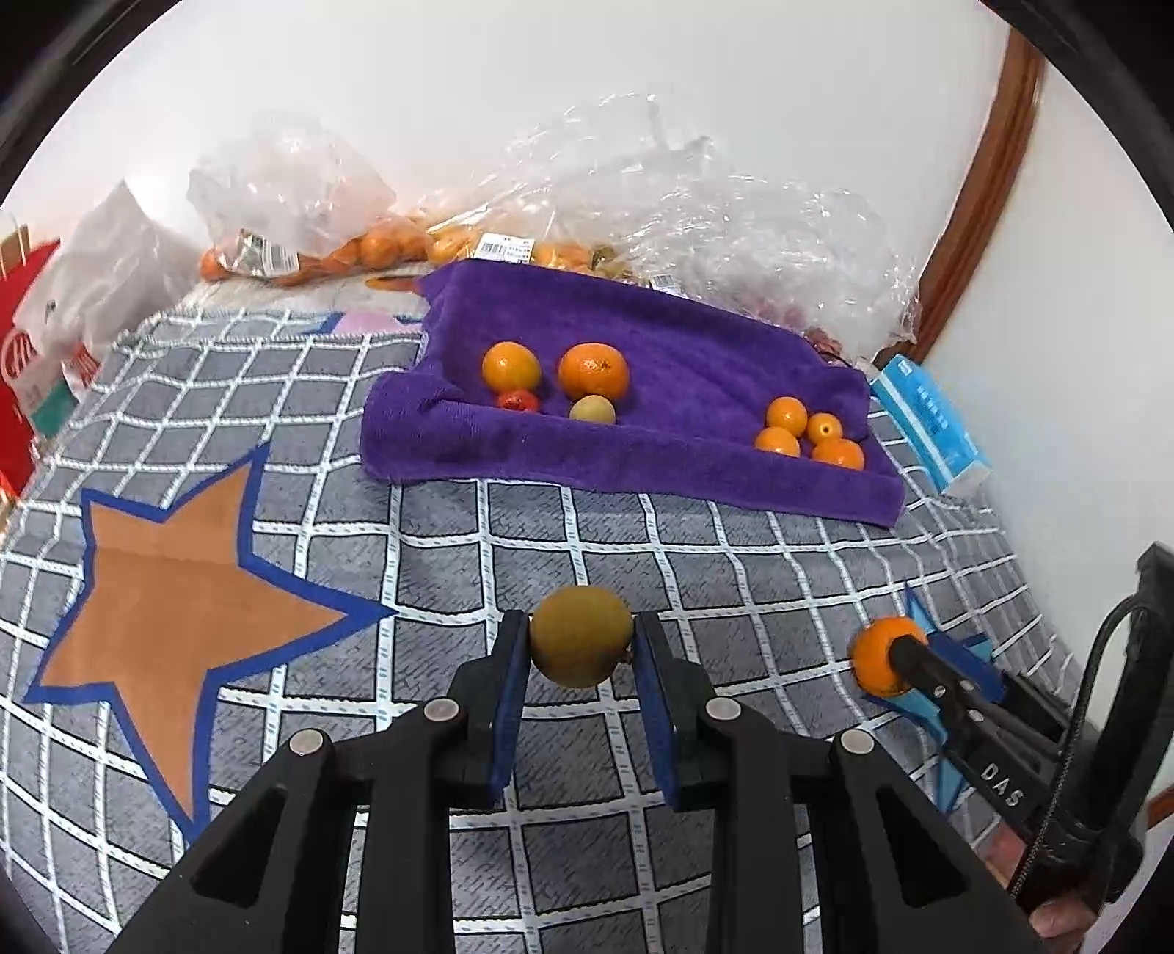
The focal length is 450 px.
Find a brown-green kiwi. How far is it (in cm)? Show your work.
Location: (580, 630)
Edge pixels: (530, 636), (631, 636)
Apparent size = 631 - 530 = 101 px
True size: about 2.5 cm
Distance = focal length * true size / apparent size = 450 * 2.5 / 101 = 11.1 cm
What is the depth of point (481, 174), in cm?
33.9
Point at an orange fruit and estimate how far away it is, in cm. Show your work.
Location: (588, 369)
Edge pixels: (557, 370), (628, 373)
Apparent size = sqrt((628 - 557)^2 + (373 - 370)^2) = 71 px
True size: about 4.0 cm
Distance = focal length * true size / apparent size = 450 * 4.0 / 71 = 25.4 cm
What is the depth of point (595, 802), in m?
0.128
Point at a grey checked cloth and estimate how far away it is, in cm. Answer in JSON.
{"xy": [585, 862], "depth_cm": 11.4}
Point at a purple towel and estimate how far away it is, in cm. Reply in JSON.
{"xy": [706, 369], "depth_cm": 34.3}
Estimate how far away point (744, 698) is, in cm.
17.2
